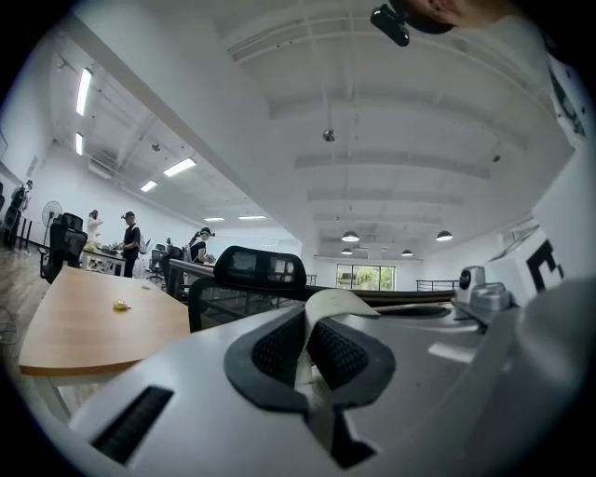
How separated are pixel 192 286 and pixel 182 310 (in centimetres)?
39.2

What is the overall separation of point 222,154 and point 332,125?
2.085m

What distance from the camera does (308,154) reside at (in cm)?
294.8

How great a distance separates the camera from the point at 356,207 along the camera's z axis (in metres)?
4.530

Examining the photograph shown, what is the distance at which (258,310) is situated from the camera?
1.606 feet

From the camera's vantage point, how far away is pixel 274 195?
2.613 metres

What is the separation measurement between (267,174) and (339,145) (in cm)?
168.4

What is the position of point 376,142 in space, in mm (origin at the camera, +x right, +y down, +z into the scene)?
(1600, -1964, 2382)

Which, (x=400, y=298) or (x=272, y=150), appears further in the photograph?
(x=272, y=150)

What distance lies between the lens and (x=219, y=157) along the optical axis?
1.319 metres

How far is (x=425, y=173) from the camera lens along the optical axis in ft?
8.950

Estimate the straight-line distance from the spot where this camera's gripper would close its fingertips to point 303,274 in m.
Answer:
0.460

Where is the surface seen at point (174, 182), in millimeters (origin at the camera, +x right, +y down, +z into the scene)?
(-3984, -1736, 3441)

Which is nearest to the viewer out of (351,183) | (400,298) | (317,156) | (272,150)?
(400,298)

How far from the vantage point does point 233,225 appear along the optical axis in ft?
17.728

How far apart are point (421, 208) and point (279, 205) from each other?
4744 mm

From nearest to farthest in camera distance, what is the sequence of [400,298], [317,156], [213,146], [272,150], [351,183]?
1. [400,298]
2. [213,146]
3. [272,150]
4. [317,156]
5. [351,183]

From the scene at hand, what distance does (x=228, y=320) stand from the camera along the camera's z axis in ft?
1.462

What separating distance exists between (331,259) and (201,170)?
18.586 ft

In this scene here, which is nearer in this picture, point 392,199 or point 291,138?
point 291,138

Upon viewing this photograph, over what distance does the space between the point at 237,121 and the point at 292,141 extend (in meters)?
1.468

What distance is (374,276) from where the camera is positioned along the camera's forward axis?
5789 mm

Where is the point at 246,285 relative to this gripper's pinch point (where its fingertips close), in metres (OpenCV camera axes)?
(-0.214, 0.136, 0.397)

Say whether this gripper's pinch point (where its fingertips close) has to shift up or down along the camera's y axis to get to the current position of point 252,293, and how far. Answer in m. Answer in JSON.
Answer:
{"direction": "down", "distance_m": 0.168}

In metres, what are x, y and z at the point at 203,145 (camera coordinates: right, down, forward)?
(-0.983, -0.930, 1.125)

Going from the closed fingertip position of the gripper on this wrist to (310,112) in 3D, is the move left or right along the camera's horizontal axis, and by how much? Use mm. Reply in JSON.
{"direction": "right", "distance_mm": 181}

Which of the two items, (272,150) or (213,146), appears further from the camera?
(272,150)
